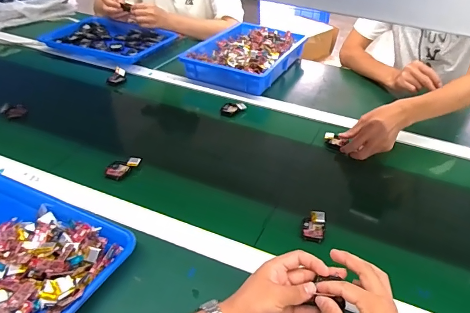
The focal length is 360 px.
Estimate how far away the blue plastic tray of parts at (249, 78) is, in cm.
105.8
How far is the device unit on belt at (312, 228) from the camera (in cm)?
59.0
